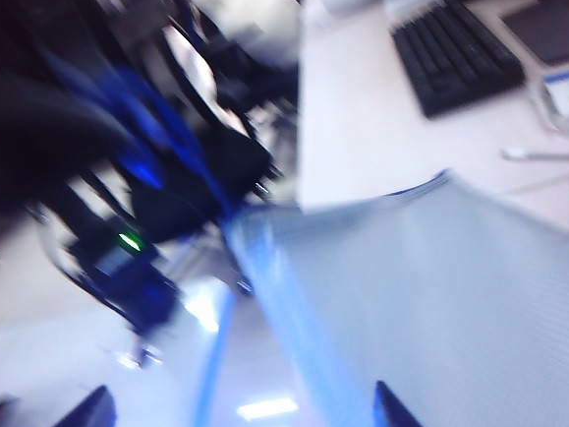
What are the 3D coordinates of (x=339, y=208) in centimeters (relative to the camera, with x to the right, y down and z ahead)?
(7.0, -0.7, 56.8)

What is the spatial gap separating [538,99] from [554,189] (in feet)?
0.547

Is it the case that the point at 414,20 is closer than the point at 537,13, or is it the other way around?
the point at 537,13

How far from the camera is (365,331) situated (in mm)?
412

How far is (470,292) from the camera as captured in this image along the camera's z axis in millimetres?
398

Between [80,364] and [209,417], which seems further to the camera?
[80,364]

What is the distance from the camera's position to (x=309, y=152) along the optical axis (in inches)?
27.90

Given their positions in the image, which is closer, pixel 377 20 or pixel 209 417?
pixel 209 417

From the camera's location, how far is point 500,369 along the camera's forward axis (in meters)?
0.337

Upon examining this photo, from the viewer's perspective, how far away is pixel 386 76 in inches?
31.35

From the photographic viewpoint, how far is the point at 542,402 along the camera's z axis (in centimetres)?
30.8

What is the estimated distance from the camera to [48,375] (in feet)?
1.827

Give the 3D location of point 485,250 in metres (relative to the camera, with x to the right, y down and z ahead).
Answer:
(0.192, 0.035, 0.426)

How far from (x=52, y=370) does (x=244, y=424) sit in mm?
304

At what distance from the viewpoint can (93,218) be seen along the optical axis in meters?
0.471

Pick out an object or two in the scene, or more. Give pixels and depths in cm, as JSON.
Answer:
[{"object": "bag", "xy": [442, 306], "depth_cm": 39.8}]

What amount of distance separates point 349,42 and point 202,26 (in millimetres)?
1230

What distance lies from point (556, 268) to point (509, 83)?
0.317m
